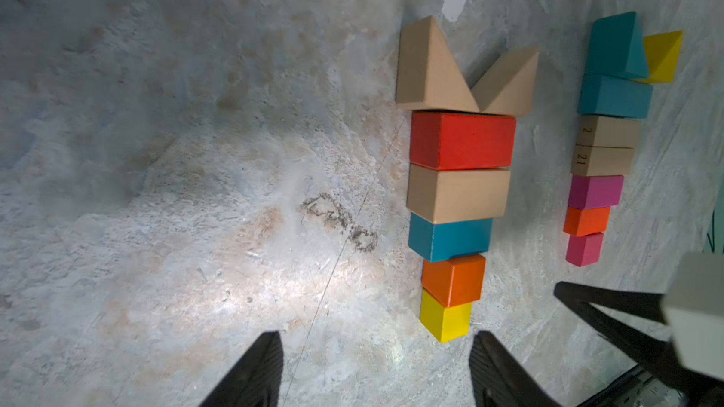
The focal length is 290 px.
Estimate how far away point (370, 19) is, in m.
0.156
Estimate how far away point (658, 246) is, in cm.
38.4
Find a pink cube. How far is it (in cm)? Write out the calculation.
Pixel: (595, 192)
Edges: (595, 176), (595, 207)
Size in pixels = 207 - 176 = 31 px
Real size ≈ 2.8 cm
Distance from the camera = focal length × real size / size in pixels = 290 × 2.8 / 31 = 26.2 cm
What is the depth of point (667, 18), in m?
0.286
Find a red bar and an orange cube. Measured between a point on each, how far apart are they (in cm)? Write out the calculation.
Red bar: pixel (455, 140), depth ≈ 16.1 cm
Orange cube: pixel (452, 278), depth ≈ 18.1 cm
Offset in the image plane ≈ 7.8 cm
Depth offset = 18.1 - 16.1 = 2.0 cm
Total distance = √(offset in the image plane² + depth offset²) = √(7.8² + 2.0²) = 8.1 cm
